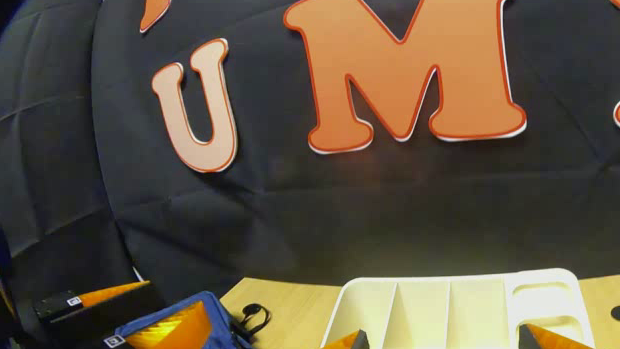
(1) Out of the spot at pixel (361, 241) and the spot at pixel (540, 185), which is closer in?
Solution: the spot at pixel (540, 185)
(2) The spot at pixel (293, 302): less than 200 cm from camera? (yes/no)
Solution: yes
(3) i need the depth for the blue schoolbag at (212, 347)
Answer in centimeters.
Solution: 50.9 cm
